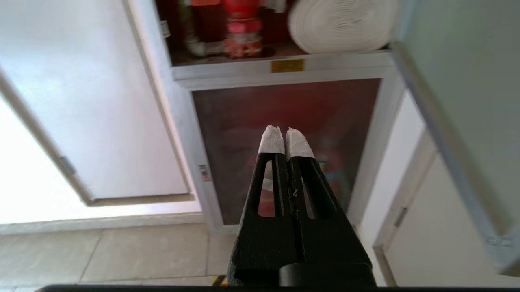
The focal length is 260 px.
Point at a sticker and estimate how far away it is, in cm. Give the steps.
Location: (293, 65)
Edge pixels: (271, 66), (304, 65)
Size in the image = √((304 - 271)² + (66 - 65)²) = 33 px
True size ≈ 9.0 cm
Depth = focal length × true size / size in the image = 260 × 9.0 / 33 = 70.9 cm
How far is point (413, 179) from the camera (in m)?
0.753
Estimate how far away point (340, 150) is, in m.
0.907
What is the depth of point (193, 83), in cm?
73.7
